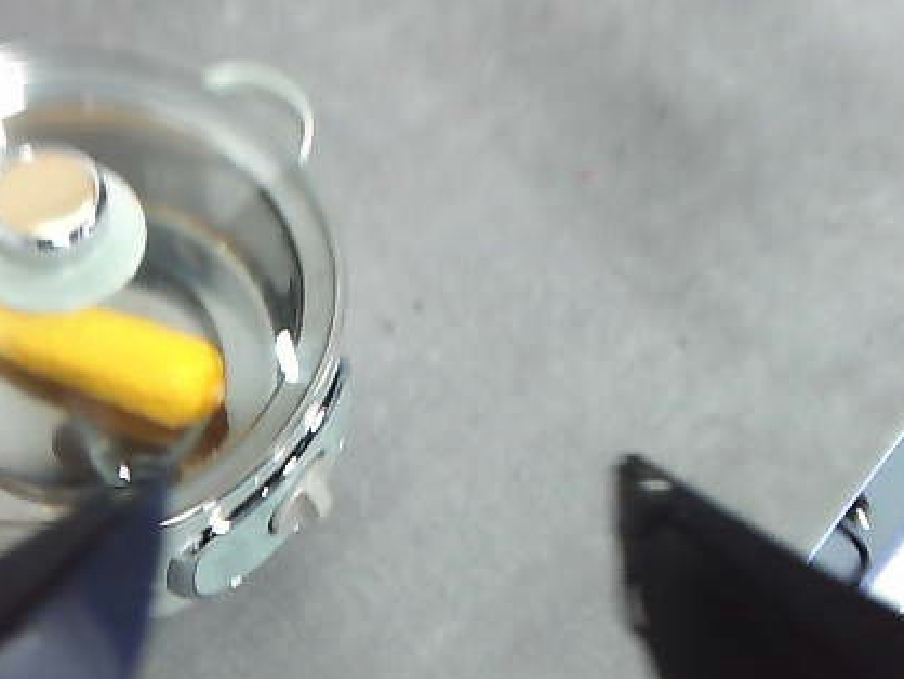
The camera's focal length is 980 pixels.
Prompt: Placing a thin print of this photo face up on a lightbox and looking down, which side would the corn appear on: right or left?
Response: left

Prompt: If the robot shifts sideways to the camera's right, does it go away from or toward the corn?
Response: away from

